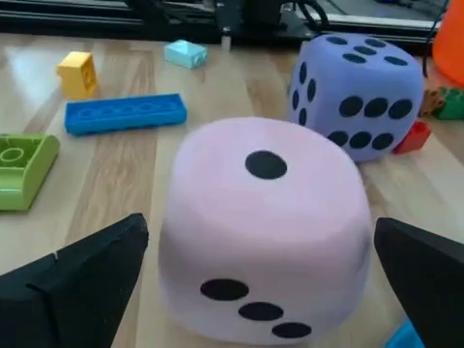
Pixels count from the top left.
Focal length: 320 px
- To blur out the yellow block at column 74, row 69 for privacy, which half of the image should I blur, right or left?
- Left.
- For the blue block at column 107, row 115 and the pink die at column 266, row 235 to be equally far from the camera by moving only the blue block at column 107, row 115, should the blue block at column 107, row 115 go toward the camera or away from the camera?
- Toward the camera.
- Would moving the gripper rightward in the image take it from the pink die at column 266, row 235 toward the purple die at column 356, row 92?
- Yes.
- A robot must accept the correct claim about distance to the camera. Which does it accept: the pink die at column 266, row 235 is nearer or the yellow block at column 74, row 69 is nearer?
- The pink die is nearer.
- Counting the purple die at column 356, row 92 and the blue block at column 107, row 115, how many lie further right in the image than the blue block at column 107, row 115: one or none?
- One.
- Suppose the blue block at column 107, row 115 is to be moved into the pink die at column 266, row 235's column of the photo. Is the needed shift toward the left?
- No.
